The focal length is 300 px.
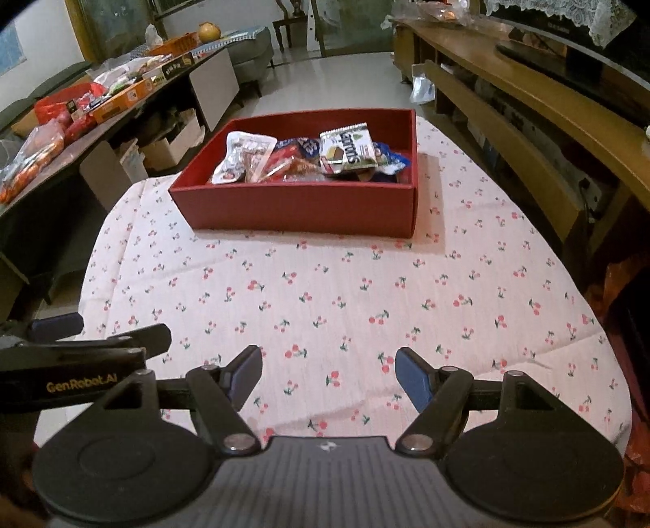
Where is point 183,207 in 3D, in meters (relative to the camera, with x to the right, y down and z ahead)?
(-0.182, -0.094, 0.342)

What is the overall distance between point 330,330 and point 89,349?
19.6 centimetres

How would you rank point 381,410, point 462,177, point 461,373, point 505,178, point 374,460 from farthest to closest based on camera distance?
point 505,178 > point 462,177 > point 381,410 > point 461,373 > point 374,460

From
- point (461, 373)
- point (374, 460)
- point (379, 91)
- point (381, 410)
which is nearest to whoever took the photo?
point (374, 460)

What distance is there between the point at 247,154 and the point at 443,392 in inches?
13.57

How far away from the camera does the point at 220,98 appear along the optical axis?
112.4cm

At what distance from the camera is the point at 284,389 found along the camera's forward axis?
9.34 inches

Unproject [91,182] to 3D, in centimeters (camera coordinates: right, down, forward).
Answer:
(-47.4, -19.9, 44.4)

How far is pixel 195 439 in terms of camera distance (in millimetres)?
52

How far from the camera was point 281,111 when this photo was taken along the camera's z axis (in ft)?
4.307

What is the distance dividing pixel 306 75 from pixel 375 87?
0.635 meters

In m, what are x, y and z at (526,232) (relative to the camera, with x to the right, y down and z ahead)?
(0.232, -0.057, 0.295)

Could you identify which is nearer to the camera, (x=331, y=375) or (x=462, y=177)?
(x=331, y=375)

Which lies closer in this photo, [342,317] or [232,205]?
[342,317]

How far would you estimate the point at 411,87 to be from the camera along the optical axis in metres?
1.330

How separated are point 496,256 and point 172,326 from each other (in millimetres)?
350

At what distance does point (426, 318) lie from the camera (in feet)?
0.840

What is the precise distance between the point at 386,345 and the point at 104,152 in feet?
2.167

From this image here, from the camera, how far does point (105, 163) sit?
0.480m

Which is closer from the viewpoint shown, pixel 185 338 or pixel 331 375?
pixel 331 375

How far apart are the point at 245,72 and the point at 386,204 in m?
1.616

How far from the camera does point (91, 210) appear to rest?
0.488 metres

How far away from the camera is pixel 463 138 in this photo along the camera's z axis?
2.302 feet
